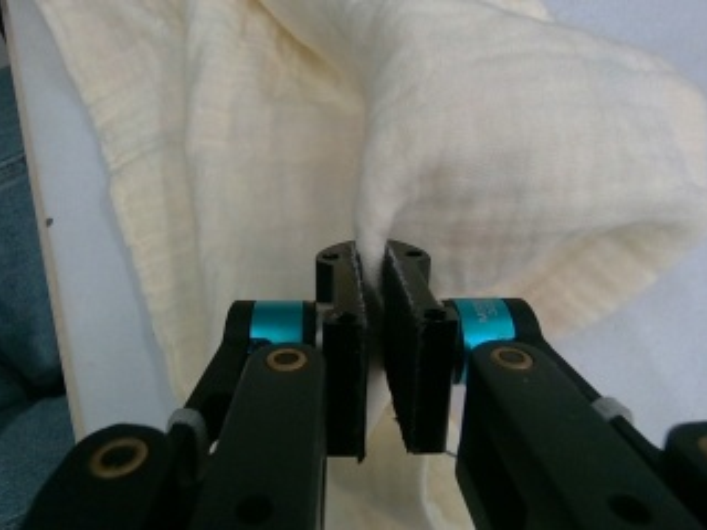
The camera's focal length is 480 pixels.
> Distance of pixel x=279, y=151 from the lens? [inches]
6.5 inches
> How far back from the lens is pixel x=286, y=191? [inches]
6.3 inches
> So which is further, pixel x=537, y=385 or pixel x=297, y=184?
pixel x=297, y=184
> How far is pixel x=40, y=217 from where the picture was taken? [inches]
6.3 inches
> What is the distance between the camera and pixel x=398, y=319? [inches]
3.5 inches
